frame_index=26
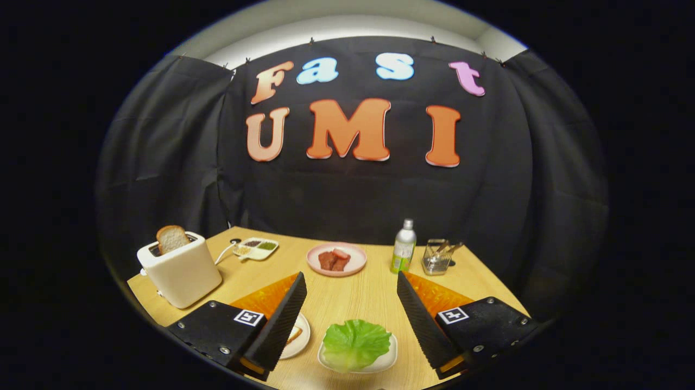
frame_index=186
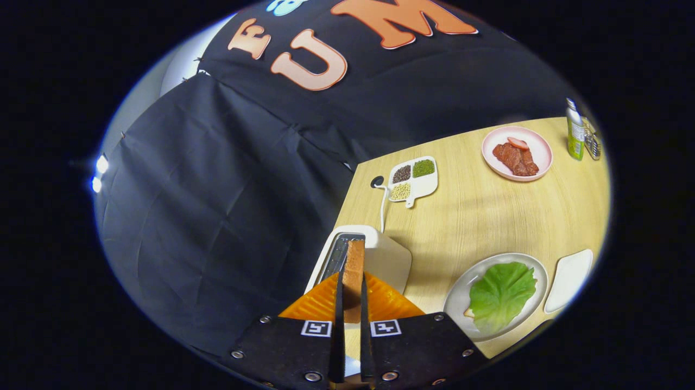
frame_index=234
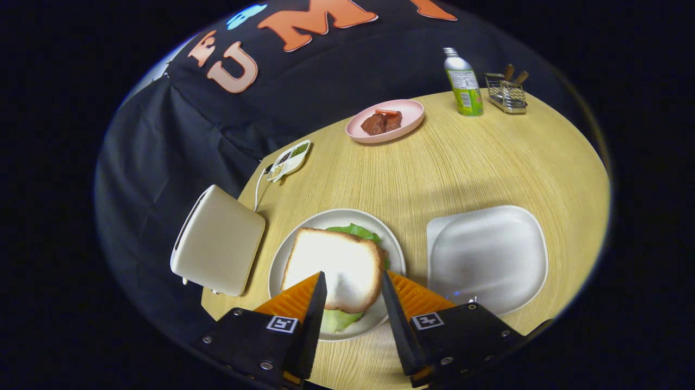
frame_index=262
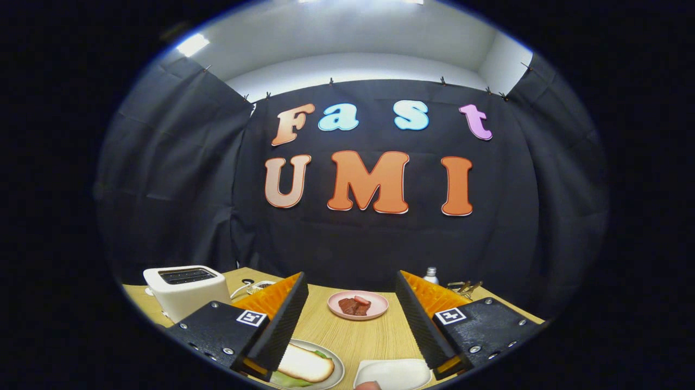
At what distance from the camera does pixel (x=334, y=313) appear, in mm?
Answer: 450 mm
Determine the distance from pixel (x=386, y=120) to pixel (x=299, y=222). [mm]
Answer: 775 mm
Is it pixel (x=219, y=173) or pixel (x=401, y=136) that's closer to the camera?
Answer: pixel (x=401, y=136)
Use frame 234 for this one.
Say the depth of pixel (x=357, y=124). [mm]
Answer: 457 mm
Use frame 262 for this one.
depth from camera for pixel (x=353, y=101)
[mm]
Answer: 916 mm
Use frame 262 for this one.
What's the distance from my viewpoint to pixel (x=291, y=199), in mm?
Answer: 921 mm
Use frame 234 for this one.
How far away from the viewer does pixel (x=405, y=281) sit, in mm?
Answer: 121 mm
